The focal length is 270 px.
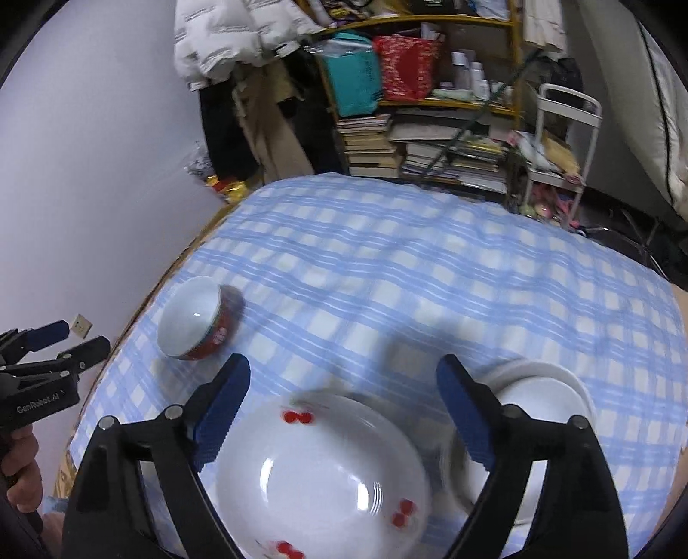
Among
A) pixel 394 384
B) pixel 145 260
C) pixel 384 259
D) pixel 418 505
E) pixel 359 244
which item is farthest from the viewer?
pixel 145 260

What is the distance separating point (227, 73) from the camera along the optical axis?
0.57 metres

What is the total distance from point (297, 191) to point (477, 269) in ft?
1.18

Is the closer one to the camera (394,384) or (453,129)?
(394,384)

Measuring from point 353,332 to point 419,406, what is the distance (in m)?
0.10

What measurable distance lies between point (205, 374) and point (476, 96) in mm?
1041

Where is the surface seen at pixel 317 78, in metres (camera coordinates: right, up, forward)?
(-0.110, 0.886, 0.877)

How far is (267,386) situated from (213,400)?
20.5cm

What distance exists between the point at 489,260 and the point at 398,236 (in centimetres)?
12.6

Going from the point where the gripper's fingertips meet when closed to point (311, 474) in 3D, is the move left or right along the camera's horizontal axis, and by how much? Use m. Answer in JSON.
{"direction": "left", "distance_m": 0.031}

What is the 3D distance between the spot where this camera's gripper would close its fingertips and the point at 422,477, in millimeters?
131

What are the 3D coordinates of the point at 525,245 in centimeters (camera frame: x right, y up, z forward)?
(24.6, 5.4, 29.5)

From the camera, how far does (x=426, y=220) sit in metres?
0.36

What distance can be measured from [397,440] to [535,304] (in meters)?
0.21

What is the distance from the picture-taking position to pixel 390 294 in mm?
289

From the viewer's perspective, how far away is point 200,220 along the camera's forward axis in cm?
114.1

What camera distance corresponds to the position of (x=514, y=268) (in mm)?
279

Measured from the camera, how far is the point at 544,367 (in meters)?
0.16

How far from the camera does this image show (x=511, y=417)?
6.3cm

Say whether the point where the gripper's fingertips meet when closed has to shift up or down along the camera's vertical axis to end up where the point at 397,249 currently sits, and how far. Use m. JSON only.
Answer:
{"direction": "up", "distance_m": 0.082}

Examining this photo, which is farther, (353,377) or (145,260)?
(145,260)

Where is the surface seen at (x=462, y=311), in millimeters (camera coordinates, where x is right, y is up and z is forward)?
(128, -27, 267)

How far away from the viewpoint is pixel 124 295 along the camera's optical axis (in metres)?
0.90

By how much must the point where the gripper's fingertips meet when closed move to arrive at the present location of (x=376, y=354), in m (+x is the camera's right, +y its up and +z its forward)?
(0.031, -0.032, 0.127)

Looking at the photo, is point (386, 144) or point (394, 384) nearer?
point (394, 384)

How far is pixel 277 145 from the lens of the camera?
0.97m

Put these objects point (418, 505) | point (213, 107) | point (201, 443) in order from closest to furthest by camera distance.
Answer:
point (201, 443), point (418, 505), point (213, 107)
